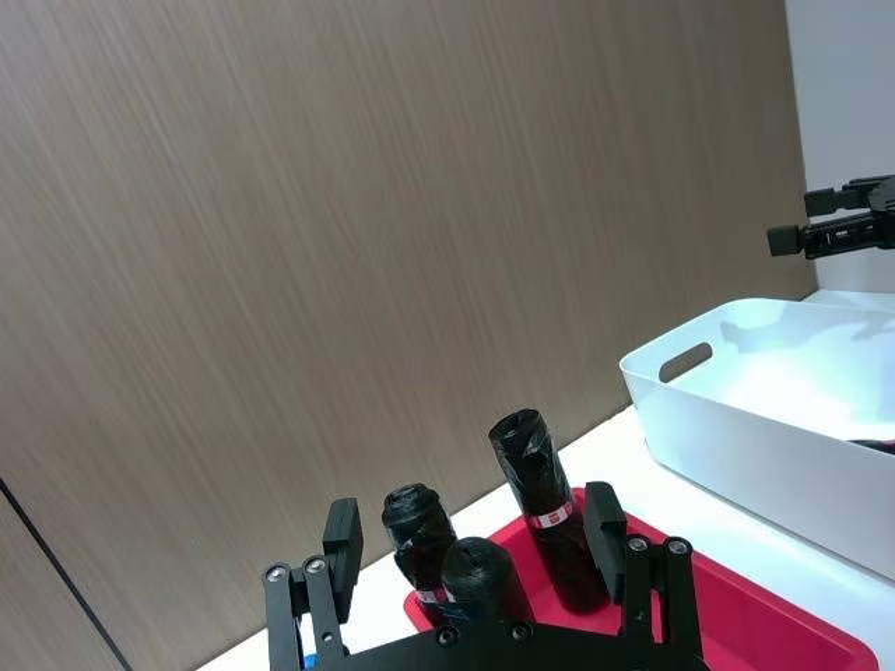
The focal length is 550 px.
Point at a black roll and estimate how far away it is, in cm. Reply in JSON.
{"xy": [520, 436], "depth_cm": 39.7}
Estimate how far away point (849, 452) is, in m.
0.35
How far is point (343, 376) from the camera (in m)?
0.54
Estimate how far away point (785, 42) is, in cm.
75.5
